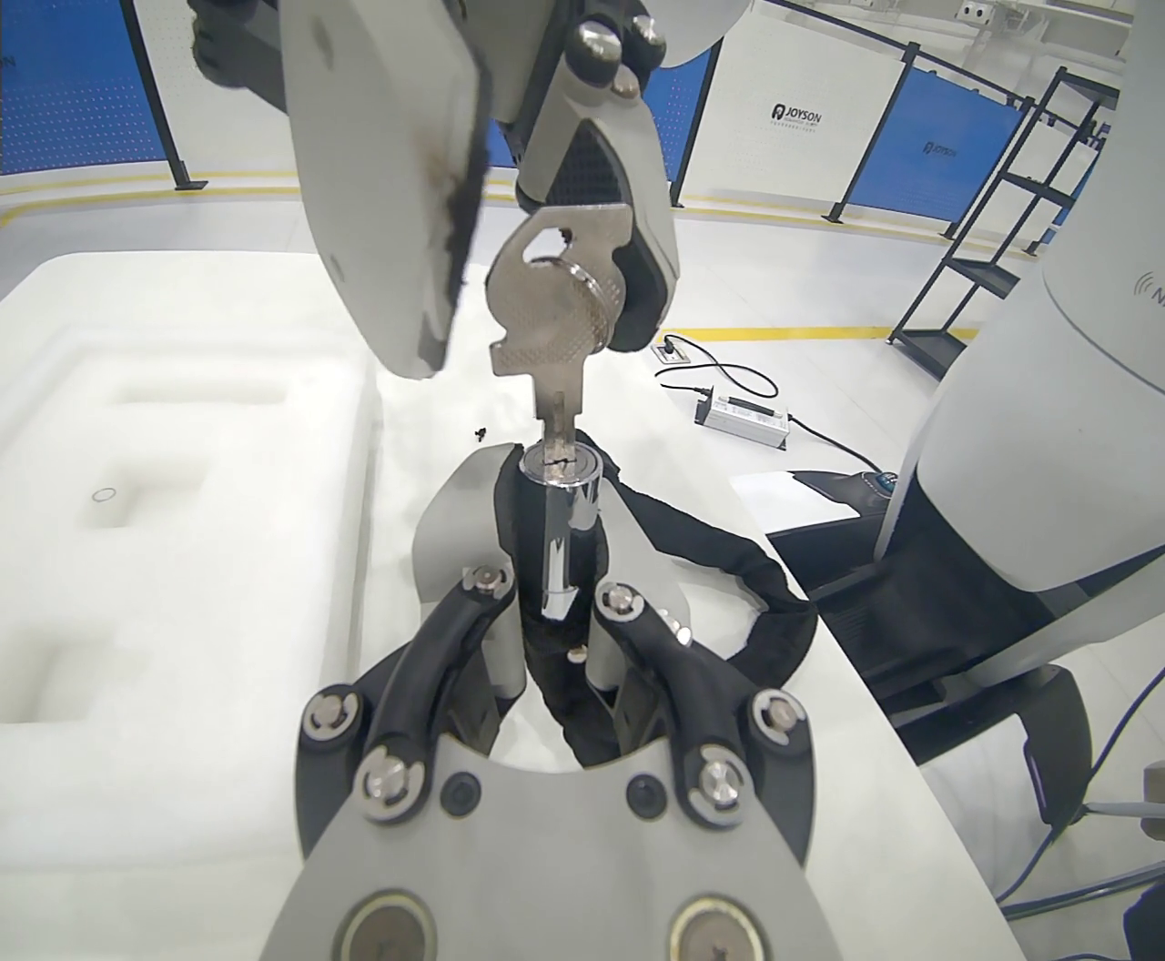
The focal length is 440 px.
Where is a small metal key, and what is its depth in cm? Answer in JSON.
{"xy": [560, 308], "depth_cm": 7.7}
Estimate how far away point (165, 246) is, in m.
1.723
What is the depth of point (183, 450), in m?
0.232
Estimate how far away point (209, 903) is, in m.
0.138
